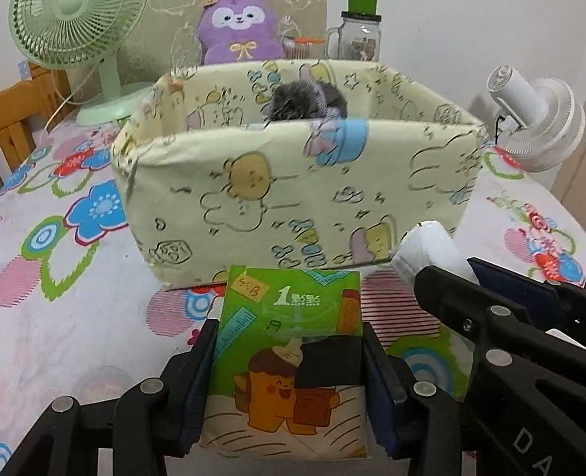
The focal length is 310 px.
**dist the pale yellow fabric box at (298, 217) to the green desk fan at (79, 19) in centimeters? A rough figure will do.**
about 42 centimetres

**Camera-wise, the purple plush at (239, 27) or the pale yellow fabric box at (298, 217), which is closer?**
the pale yellow fabric box

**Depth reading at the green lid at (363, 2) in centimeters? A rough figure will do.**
about 41 centimetres

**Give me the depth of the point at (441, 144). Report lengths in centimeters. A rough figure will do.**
about 14 centimetres

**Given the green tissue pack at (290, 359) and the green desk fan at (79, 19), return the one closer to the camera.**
the green tissue pack

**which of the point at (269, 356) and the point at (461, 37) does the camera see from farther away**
the point at (461, 37)

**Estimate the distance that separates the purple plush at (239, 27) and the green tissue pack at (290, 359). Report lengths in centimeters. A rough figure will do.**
about 53 centimetres

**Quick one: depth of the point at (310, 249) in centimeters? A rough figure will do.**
about 17 centimetres

